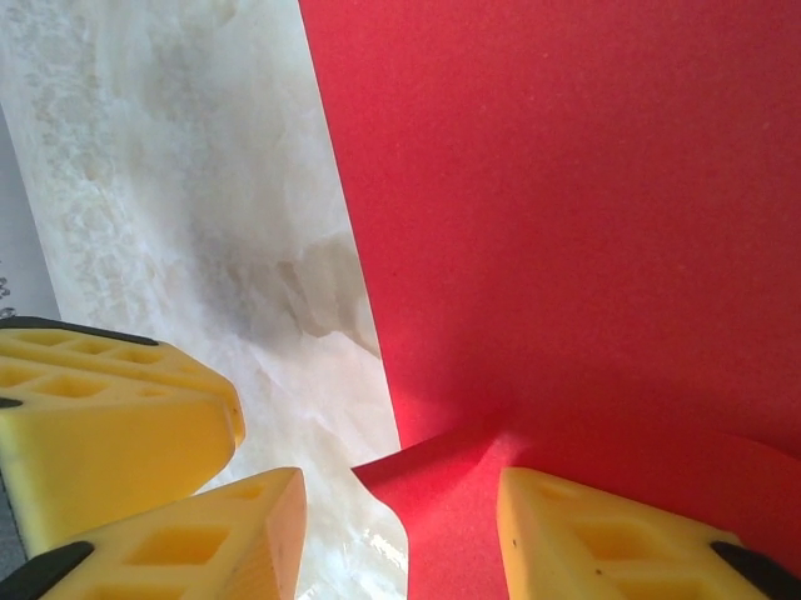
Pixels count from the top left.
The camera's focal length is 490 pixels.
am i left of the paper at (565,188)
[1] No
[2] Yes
[2]
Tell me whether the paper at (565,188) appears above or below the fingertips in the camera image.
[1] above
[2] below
[1]
